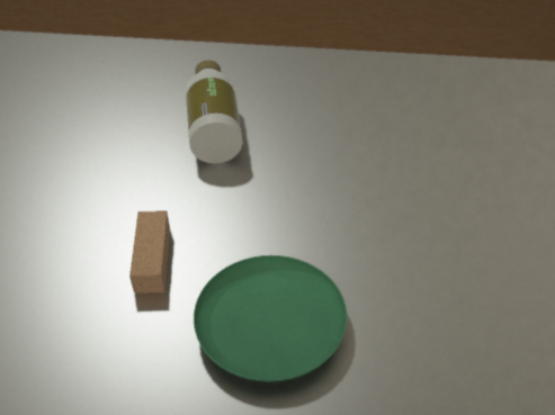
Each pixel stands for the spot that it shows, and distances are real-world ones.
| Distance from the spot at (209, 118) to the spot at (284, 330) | 25 centimetres |
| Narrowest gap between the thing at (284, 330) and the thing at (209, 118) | 15 centimetres |
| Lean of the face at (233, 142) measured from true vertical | 0 deg |
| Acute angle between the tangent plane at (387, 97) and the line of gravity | 90 deg |
